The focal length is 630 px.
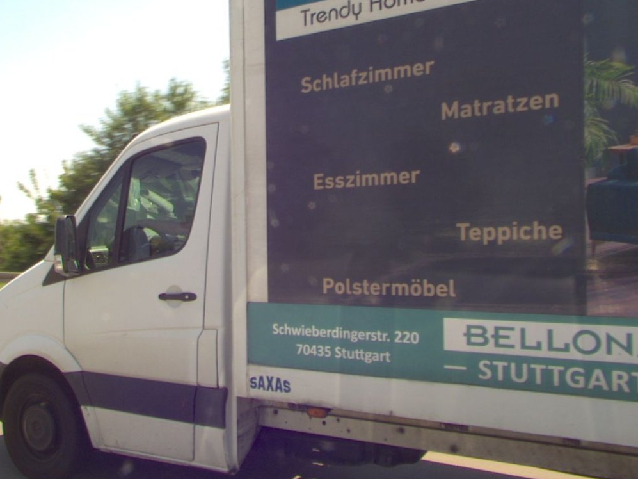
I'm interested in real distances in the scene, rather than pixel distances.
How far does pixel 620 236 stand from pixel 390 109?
992 millimetres

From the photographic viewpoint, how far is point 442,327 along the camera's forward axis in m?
2.71

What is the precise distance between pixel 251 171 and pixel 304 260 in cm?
63

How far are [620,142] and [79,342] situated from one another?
2.99 meters

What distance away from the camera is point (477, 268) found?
2.68m

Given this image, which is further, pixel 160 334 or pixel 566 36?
pixel 160 334

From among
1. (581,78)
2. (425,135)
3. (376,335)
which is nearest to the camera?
(581,78)

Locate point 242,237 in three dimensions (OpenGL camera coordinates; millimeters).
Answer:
(-398, 6, -3227)

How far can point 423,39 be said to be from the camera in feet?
9.06

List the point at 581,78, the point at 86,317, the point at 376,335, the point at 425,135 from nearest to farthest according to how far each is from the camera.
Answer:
the point at 581,78, the point at 425,135, the point at 376,335, the point at 86,317

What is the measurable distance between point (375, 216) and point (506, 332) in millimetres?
792

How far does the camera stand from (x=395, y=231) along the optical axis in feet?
9.22

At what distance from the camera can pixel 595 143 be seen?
2526 millimetres

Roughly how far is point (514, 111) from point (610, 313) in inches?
32.1

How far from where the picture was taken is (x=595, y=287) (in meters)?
2.51

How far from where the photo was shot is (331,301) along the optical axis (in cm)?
304

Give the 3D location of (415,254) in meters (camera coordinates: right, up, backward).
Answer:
(0.40, -0.06, -2.79)

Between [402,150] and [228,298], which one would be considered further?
[228,298]

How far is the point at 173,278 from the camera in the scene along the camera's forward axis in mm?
3390

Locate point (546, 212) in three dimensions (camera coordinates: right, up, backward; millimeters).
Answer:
(860, 97, -2596)

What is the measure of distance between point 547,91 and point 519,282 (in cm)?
71

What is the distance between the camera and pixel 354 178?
310 centimetres

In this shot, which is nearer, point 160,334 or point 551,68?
point 551,68
